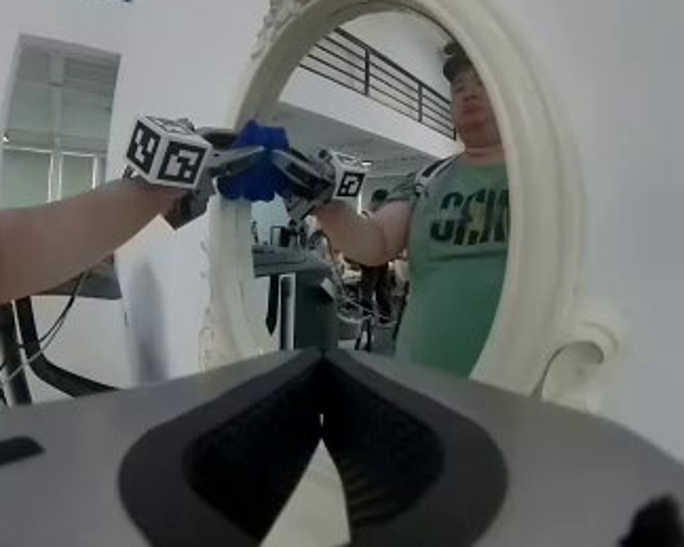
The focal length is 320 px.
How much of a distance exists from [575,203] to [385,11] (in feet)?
0.983

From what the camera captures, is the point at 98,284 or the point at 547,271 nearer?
the point at 547,271

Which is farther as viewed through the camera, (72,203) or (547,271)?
(72,203)

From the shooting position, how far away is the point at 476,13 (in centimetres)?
19.9

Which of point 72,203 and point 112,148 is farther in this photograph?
point 112,148

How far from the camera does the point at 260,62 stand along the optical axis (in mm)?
407

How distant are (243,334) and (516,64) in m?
0.531

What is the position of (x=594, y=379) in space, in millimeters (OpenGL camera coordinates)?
(185, -87, -209)

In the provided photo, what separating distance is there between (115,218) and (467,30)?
1.427 ft

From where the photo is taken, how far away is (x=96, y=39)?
1.562 m

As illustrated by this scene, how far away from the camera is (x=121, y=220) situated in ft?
1.124

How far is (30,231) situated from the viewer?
0.275 meters

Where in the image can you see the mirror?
(454, 180)

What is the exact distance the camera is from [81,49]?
157.0 cm

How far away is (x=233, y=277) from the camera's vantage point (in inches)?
21.75

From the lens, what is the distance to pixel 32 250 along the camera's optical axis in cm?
27.8

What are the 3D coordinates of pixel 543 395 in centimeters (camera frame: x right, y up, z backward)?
(14.9, -9.7, -22.3)

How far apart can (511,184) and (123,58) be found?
2.472 m
